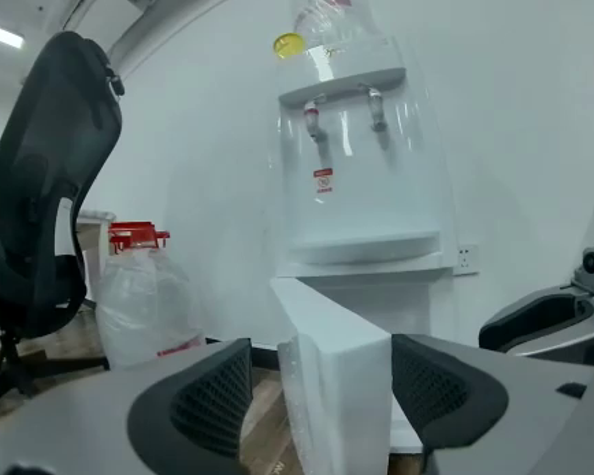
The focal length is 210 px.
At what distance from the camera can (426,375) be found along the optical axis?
56mm

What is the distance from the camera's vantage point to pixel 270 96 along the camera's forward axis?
1.202 feet

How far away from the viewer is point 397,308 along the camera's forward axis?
0.32 metres

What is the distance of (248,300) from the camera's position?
73.9 centimetres

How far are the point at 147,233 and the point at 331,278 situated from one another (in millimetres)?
419

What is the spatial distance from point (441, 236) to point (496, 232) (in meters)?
0.37

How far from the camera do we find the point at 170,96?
1.02 metres

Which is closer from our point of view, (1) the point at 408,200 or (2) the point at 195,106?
(1) the point at 408,200

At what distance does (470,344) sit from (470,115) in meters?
0.69

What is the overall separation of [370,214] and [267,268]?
0.47m

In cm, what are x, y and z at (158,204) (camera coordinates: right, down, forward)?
(-72.9, -17.1, 98.2)

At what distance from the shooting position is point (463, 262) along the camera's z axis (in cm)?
45.3

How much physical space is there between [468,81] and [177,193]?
124.7 centimetres

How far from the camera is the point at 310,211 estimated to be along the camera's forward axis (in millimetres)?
361

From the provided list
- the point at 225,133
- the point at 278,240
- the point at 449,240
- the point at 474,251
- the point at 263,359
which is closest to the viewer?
the point at 449,240

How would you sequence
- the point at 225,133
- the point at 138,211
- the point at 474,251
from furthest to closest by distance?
1. the point at 138,211
2. the point at 225,133
3. the point at 474,251

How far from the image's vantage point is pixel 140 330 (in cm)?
34.3

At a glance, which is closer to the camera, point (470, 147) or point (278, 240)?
point (278, 240)

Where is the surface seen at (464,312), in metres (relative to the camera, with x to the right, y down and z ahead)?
(0.464, 0.214, 0.447)

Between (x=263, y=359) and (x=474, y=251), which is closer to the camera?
(x=474, y=251)

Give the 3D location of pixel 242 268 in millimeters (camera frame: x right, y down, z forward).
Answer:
(-200, 115, 748)

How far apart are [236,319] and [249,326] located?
0.216 feet

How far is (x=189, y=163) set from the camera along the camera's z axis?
88.7cm
